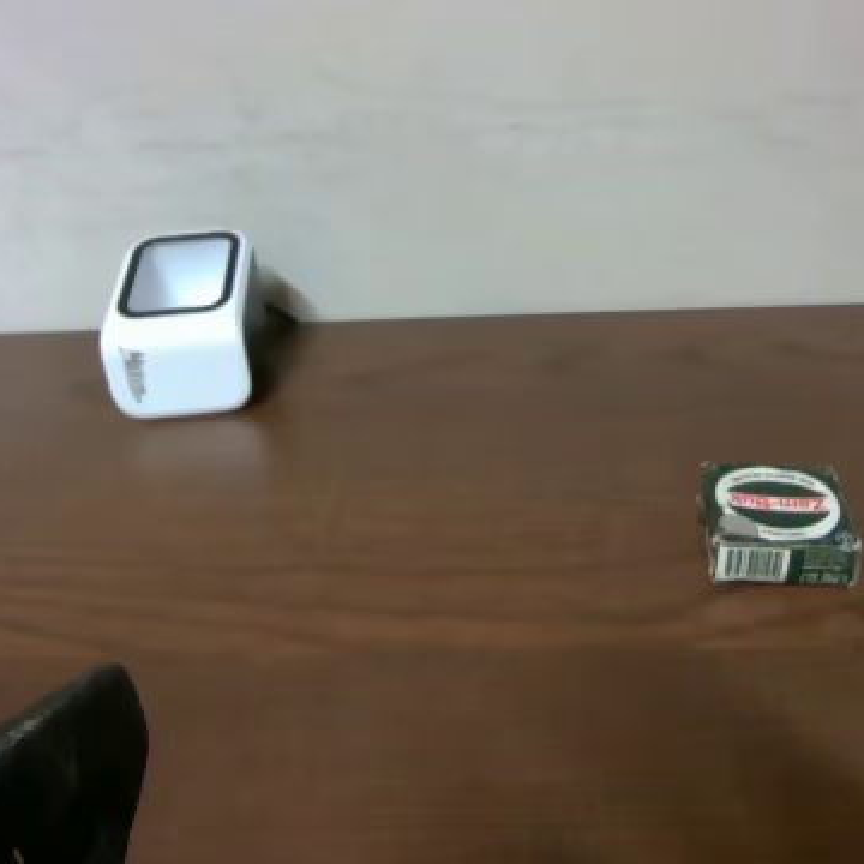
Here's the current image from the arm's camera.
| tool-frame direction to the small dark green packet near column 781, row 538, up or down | down |
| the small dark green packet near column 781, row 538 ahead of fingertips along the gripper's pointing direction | 8.5 inches |
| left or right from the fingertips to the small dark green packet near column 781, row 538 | right |
